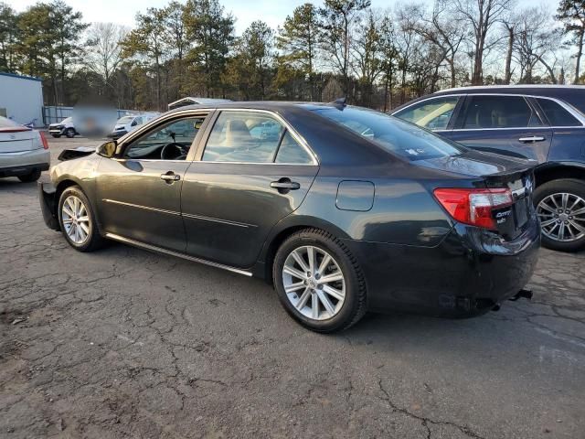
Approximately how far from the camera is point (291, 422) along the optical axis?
7.54 ft

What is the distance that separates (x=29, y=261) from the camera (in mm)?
4555

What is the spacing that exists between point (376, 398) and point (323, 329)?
2.32ft

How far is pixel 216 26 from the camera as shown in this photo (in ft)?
158

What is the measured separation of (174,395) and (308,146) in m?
1.77

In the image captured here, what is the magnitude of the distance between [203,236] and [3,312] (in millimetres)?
1555

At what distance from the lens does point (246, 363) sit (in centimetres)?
281

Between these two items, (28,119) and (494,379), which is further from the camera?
(28,119)

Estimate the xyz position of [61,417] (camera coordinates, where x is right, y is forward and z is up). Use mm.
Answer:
(-1148, 2301, -984)

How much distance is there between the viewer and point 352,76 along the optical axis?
43938 mm

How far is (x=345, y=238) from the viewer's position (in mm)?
2887

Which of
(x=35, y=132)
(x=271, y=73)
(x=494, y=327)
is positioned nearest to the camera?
(x=494, y=327)

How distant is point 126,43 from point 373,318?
5305 centimetres

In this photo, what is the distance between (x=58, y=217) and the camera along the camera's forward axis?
16.6 ft

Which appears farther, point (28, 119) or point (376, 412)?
point (28, 119)

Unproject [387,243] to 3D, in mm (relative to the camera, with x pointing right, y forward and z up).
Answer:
(564, 2760, -144)

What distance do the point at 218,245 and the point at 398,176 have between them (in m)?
1.53

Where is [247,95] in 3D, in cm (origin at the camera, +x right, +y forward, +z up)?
(-459, 4694, 1256)

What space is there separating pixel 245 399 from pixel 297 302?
91 centimetres

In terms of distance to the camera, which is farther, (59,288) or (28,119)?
(28,119)

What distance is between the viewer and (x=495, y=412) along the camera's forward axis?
2.36 m

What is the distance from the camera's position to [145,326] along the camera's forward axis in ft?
10.7

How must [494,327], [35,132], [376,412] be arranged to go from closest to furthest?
[376,412] < [494,327] < [35,132]
